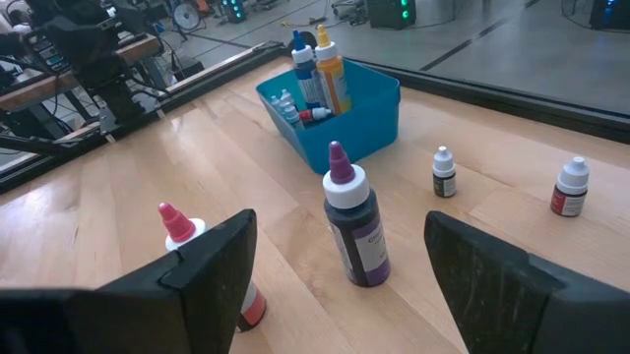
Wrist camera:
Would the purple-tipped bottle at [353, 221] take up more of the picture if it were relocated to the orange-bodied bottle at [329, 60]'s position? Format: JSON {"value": "no"}
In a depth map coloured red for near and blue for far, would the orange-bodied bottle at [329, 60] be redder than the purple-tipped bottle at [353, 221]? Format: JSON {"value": "no"}
